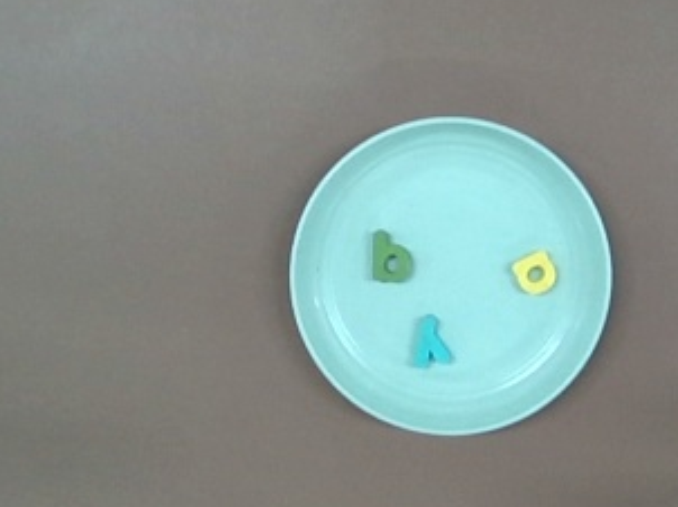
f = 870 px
- If this image were split down the middle into two tiles, which tile would hold the part of the blue plate near x=461, y=198, right or left?
- Right.
- Is a small leftward camera yaw a good way to centre the blue plate near x=461, y=198?
- No.
